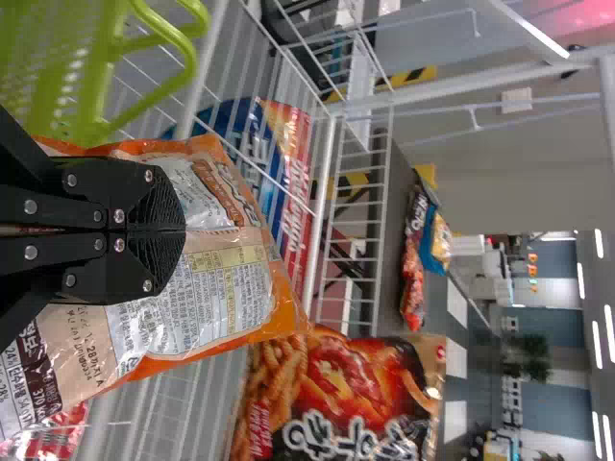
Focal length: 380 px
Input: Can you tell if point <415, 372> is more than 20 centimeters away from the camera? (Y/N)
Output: Y
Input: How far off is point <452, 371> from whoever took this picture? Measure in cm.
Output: Approximately 591.8 centimeters.
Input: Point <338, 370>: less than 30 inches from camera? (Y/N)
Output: Y
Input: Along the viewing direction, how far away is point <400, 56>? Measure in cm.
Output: I'd say 216.7 centimeters.
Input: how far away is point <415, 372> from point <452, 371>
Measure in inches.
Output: roughly 247.7 inches
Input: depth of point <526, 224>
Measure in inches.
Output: About 82.2 inches from the camera.
